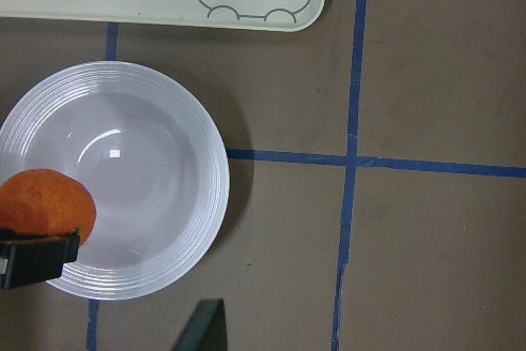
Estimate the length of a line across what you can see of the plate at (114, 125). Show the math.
Physical size ≈ 22.0 cm
Edge pixels: (53, 75), (178, 277)
Size in pixels = √((178 − 53)² + (277 − 75)²) = 238 px
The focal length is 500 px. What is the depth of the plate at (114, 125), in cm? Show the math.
Depth = focal length × physical size ÷ size in pixels = 500 × 22.0 ÷ 238 = 46.2 cm
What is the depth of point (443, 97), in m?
0.495
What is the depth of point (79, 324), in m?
0.498
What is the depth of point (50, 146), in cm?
47.3
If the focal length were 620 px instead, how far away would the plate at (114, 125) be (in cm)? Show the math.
Depth = focal length × physical size ÷ size in pixels = 620 × 22.0 ÷ 238 = 57.3 cm
